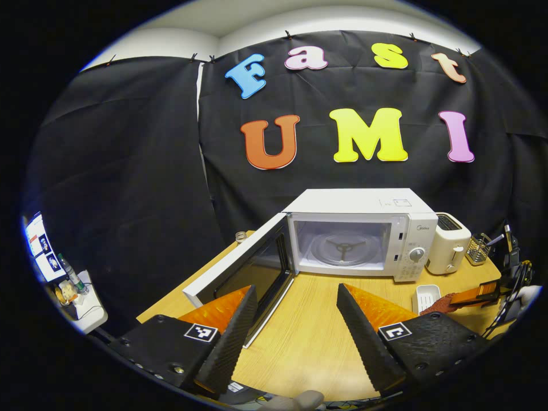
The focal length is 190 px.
What is the direct line distance between the surface at column 251, row 290 and the surface at column 312, row 339, in cm? No need to be exact. approx. 32 cm
What is the direct line distance between the surface at column 303, row 163 and the surface at column 393, row 136, in cm? No need to be exact. approx. 44 cm
What is the direct line distance between the surface at column 299, row 190 and the surface at column 301, row 185, in cm? No need to be exact. approx. 3 cm
Tell me if the surface at column 303, row 163 is beyond 140 cm from the camera. no
Please verify whether the lens is less than 9 cm from the surface at column 251, row 290. no
How far is the surface at column 393, row 136 from where the picture was taken, in cm? No need to be exact. approx. 62 cm
The surface at column 221, row 242 closer than the surface at column 301, row 185? no
What's the distance from my viewpoint to the surface at column 299, row 190, in cm? No need to be exact. approx. 85 cm
